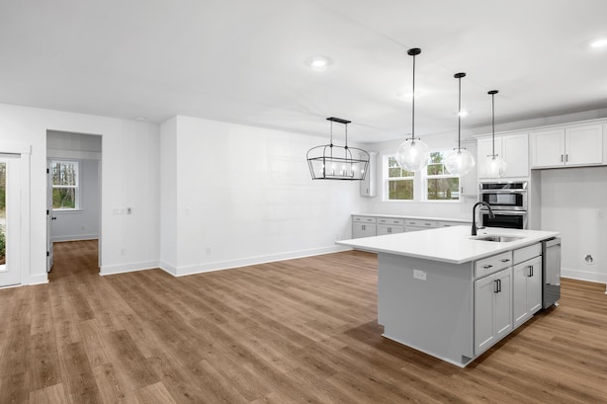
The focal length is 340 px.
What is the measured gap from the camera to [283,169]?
709 cm

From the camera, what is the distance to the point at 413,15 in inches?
99.3

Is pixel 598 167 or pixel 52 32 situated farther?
pixel 598 167

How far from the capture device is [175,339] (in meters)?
3.22

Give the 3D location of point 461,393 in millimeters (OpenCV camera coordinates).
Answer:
(1077, 1309, 2327)

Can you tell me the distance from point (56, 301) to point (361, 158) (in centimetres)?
681

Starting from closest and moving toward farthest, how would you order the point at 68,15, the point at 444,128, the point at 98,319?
the point at 68,15 < the point at 98,319 < the point at 444,128

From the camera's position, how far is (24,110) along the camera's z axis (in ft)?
16.7

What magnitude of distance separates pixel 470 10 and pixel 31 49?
379 centimetres

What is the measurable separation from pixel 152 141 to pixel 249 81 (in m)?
3.16

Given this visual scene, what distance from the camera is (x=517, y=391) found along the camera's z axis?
2.36 m

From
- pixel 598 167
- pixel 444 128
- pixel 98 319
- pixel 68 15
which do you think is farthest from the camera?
pixel 444 128

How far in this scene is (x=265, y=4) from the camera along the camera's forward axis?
239 centimetres

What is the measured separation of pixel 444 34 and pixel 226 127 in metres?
4.31

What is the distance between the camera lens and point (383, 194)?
8479 millimetres

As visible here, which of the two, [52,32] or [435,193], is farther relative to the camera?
[435,193]

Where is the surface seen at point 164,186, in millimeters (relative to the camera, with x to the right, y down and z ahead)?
(-2528, -291, 6135)

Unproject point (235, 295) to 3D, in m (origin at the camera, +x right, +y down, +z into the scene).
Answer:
(-0.92, 1.27, 4.58)

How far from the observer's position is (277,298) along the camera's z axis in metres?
4.46

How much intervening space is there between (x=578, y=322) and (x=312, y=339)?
9.50ft

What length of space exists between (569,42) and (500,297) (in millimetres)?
2353

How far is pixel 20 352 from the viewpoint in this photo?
2947 millimetres
